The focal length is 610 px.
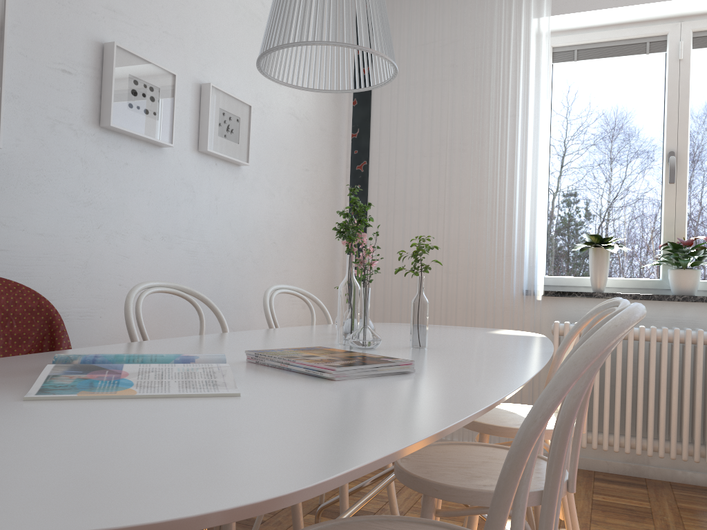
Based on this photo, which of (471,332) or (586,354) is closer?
(586,354)

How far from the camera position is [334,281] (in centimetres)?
370

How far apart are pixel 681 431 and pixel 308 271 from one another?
2.03 metres

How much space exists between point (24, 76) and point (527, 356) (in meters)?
1.56

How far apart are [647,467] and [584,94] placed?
2073mm

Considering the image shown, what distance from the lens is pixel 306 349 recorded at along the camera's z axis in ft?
4.10

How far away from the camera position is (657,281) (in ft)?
10.9

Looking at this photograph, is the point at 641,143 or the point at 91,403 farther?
the point at 641,143

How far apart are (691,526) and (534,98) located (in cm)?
217

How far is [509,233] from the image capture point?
334cm

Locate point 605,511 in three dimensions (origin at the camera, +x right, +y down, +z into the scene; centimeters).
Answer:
(107, 101, 261)

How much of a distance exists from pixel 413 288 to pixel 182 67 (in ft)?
5.91

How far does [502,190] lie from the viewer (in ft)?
11.1

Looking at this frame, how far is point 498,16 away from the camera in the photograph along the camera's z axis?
339 cm

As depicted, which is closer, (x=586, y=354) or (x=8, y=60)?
(x=586, y=354)

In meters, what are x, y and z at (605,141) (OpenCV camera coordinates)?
(1.43, -0.77, 3.48)

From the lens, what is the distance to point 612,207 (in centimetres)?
346

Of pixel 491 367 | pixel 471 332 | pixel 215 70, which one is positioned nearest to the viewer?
pixel 491 367

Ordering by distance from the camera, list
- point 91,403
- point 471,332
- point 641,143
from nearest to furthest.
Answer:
point 91,403 → point 471,332 → point 641,143

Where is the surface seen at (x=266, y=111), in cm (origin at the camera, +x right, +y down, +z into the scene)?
(-41, -79, 293)

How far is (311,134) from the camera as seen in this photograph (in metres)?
3.36

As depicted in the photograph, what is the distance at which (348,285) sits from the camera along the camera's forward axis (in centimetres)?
156

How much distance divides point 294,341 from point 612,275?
245 cm
